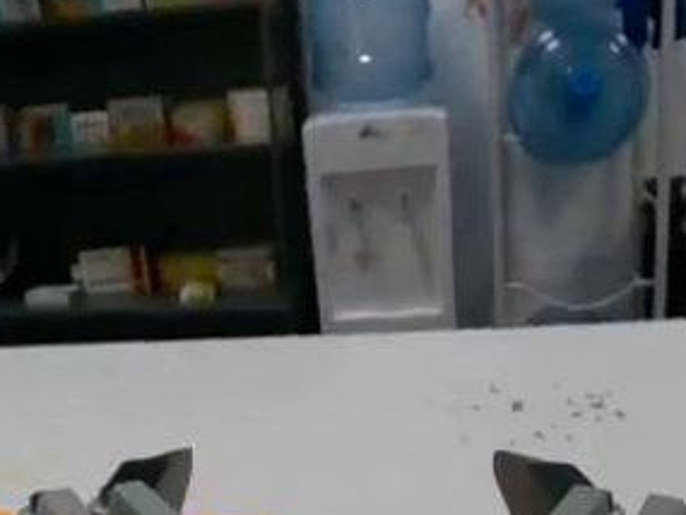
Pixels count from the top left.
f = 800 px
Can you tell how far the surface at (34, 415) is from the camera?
Somewhere near 619 mm.

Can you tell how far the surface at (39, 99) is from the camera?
Somewhere near 2091 mm.

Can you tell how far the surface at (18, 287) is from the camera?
Somewhere near 2141 mm.

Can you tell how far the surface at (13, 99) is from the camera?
Somewhere near 2098 mm.

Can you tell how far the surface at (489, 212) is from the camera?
Somewhere near 1993 mm.

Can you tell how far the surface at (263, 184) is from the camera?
Somewhere near 2043 mm.

